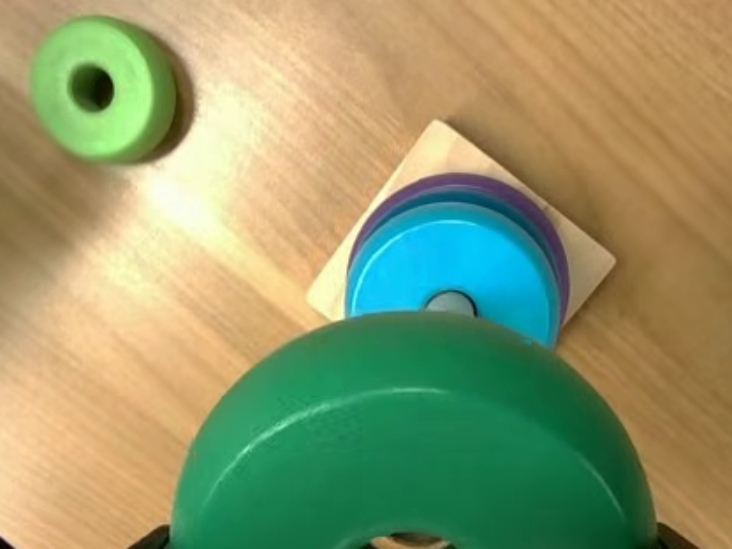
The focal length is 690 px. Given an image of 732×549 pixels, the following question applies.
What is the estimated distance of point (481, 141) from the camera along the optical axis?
26.2 centimetres

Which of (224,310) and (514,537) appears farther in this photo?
(224,310)

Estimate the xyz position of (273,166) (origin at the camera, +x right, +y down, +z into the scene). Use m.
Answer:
(-0.036, -0.042, 0.275)

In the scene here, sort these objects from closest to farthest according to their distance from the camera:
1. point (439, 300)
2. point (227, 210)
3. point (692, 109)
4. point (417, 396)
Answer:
point (417, 396) → point (439, 300) → point (692, 109) → point (227, 210)

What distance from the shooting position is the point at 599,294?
264mm

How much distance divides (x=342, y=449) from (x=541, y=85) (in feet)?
0.70

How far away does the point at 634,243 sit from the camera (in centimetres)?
25.9

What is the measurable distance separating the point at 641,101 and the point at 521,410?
0.21 metres

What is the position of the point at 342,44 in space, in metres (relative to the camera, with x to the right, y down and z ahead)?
(-0.009, -0.086, 0.263)

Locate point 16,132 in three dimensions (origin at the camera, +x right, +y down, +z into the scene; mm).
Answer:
(-141, -57, 288)

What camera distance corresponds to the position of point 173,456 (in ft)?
0.99

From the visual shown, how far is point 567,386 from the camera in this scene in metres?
0.08

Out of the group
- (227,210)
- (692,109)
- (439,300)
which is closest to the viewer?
(439,300)

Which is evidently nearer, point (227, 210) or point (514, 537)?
point (514, 537)

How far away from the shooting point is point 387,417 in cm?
7.4

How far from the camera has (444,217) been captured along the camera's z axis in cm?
19.3

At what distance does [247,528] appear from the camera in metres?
0.08

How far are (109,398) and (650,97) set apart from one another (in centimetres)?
25.3

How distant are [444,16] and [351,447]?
0.22m

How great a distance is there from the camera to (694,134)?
25.0cm

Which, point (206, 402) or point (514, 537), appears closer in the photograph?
point (514, 537)
